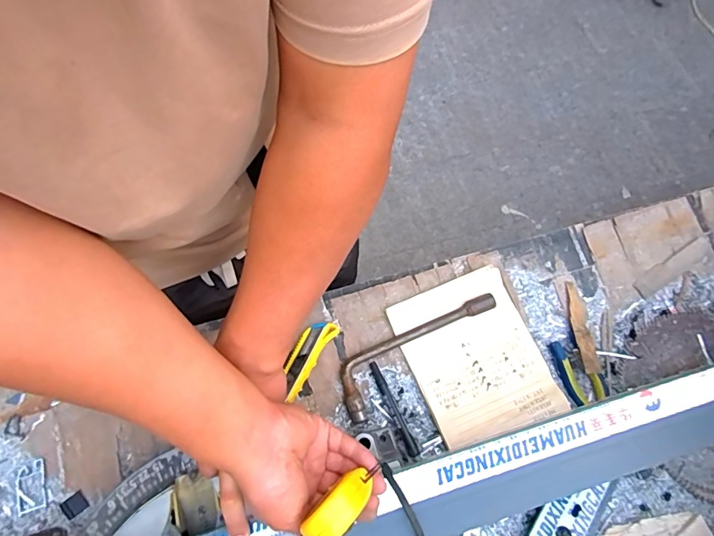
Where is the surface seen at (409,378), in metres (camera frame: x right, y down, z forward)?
(0.075, 0.157, 0.633)

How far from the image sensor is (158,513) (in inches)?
19.74

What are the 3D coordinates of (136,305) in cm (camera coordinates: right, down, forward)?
(-15.1, 2.6, 30.6)

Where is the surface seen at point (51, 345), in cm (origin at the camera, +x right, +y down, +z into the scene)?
(-18.6, 4.7, 27.0)

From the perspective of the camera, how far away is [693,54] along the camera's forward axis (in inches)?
67.62

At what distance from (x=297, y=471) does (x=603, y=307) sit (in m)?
0.524

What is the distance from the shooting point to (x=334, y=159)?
291 mm

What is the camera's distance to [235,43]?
0.235m

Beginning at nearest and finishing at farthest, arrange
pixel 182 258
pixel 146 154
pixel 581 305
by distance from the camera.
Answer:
pixel 146 154, pixel 182 258, pixel 581 305

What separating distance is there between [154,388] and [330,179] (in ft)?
0.625

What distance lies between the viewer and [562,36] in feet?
5.903

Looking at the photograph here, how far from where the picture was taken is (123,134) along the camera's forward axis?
255 mm

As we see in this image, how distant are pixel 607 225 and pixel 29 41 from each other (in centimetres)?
73.5

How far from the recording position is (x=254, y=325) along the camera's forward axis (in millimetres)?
378

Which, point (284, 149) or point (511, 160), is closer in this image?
point (284, 149)

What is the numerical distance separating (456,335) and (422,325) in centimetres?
5.5

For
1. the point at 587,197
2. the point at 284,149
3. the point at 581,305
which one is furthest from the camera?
the point at 587,197

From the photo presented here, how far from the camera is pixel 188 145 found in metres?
0.266

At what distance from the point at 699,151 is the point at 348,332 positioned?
5.231ft

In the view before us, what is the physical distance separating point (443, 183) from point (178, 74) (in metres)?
1.400

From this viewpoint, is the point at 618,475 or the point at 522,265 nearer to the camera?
the point at 618,475

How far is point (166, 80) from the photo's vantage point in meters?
0.220

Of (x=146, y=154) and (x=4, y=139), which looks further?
(x=146, y=154)
